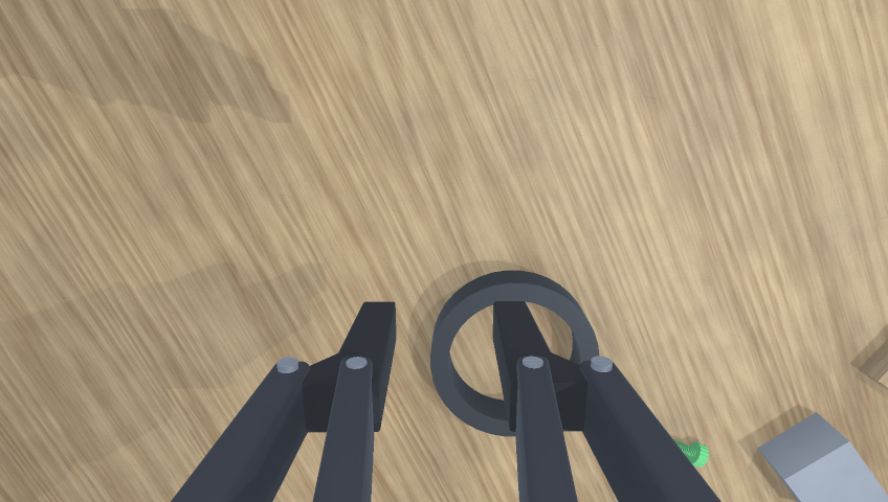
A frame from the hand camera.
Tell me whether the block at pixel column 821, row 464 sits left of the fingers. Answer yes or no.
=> no
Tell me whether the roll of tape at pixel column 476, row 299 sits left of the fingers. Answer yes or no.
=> no
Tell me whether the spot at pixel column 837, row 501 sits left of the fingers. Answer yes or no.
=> no
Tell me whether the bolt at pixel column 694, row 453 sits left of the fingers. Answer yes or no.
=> no
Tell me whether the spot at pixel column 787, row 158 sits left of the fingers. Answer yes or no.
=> no
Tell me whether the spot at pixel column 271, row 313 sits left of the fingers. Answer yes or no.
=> yes
